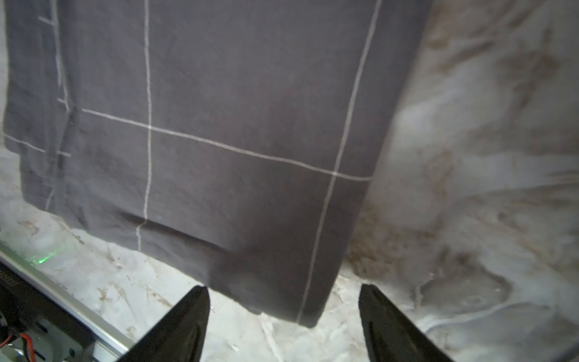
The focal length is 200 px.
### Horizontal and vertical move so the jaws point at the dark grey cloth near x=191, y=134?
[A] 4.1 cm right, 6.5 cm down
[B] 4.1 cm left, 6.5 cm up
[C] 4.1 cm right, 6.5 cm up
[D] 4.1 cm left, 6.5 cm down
[B]

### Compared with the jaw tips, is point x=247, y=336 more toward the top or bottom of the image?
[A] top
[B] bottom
[B]

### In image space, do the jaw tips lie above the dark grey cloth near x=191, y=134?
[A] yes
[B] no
[B]

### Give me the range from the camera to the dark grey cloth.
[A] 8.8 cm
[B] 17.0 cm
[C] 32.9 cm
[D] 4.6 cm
[A]

